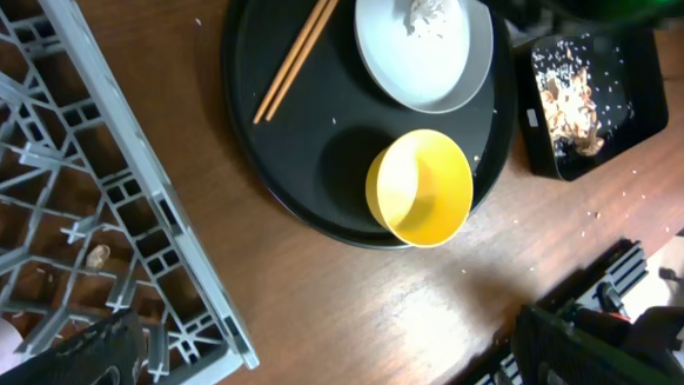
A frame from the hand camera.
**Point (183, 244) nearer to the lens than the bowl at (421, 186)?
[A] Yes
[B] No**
[A] Yes

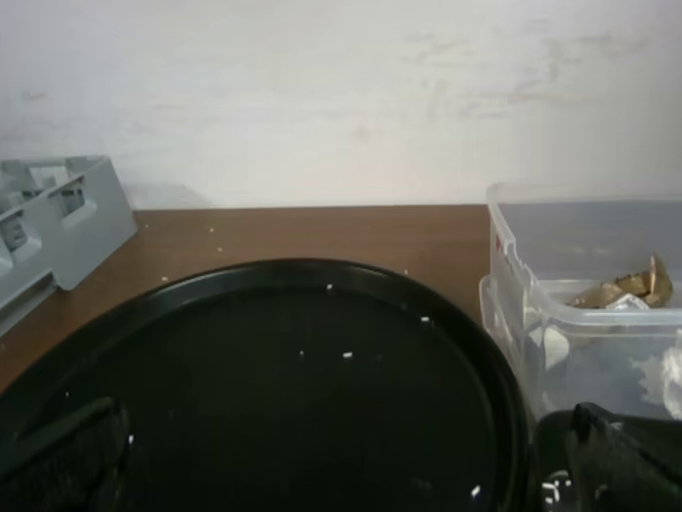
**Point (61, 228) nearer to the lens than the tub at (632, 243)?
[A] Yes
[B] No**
[B] No

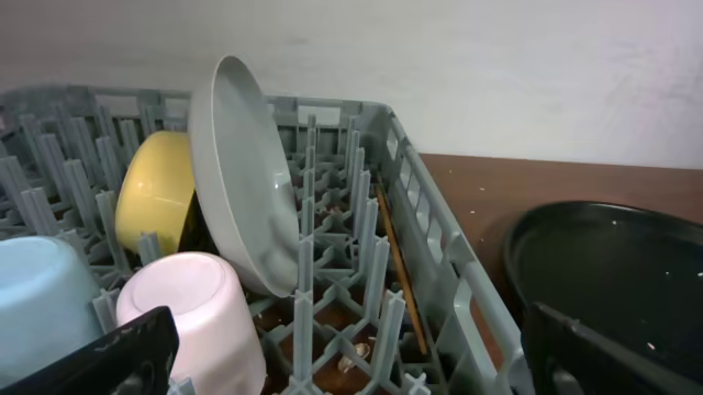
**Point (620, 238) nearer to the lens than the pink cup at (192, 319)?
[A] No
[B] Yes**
[A] No

